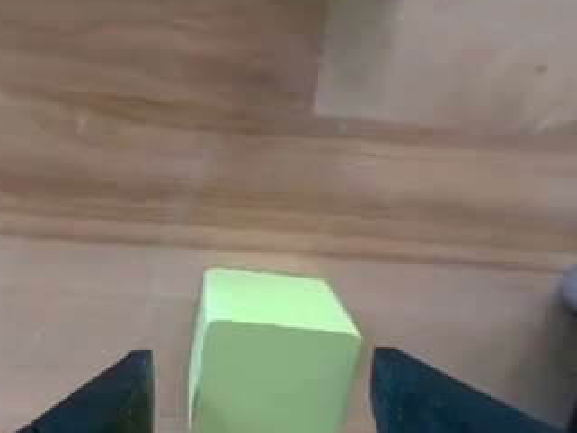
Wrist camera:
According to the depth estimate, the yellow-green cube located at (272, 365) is 110 mm from the camera.
